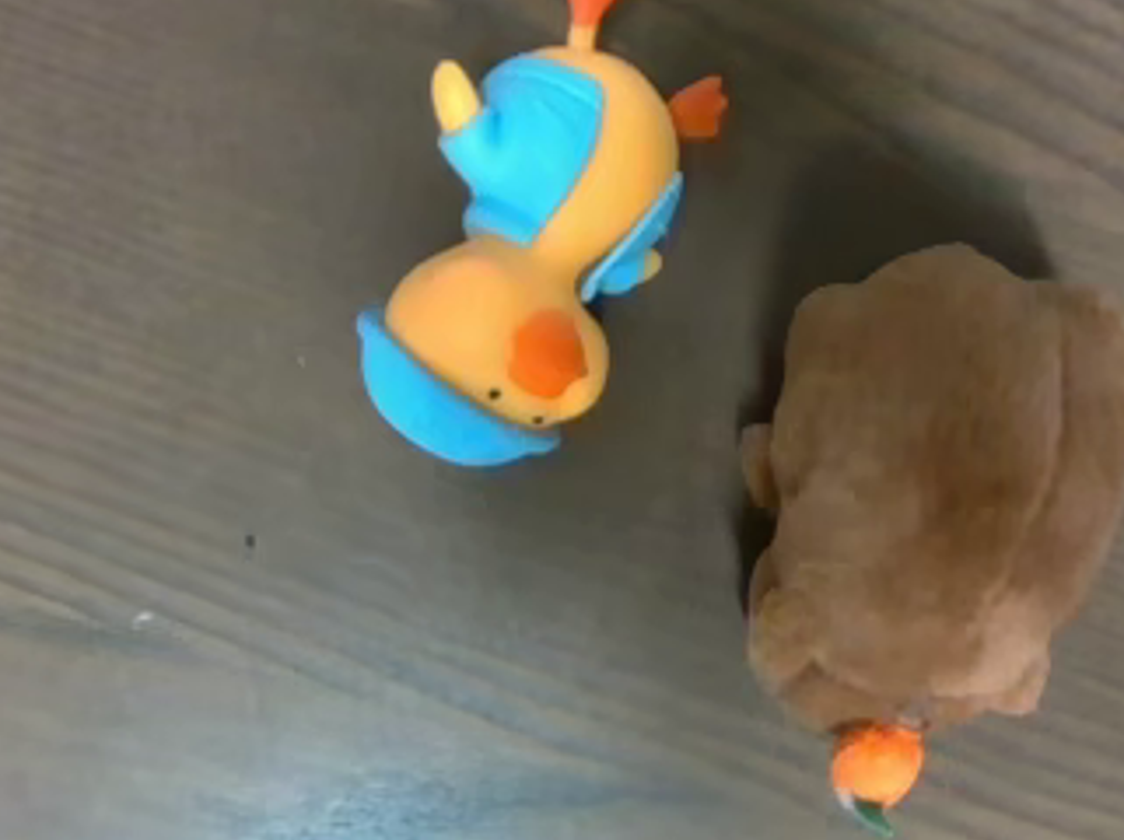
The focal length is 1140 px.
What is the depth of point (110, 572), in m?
0.29
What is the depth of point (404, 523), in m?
0.30
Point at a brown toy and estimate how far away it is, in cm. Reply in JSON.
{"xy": [947, 449], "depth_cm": 22.5}
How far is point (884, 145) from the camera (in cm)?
31.3
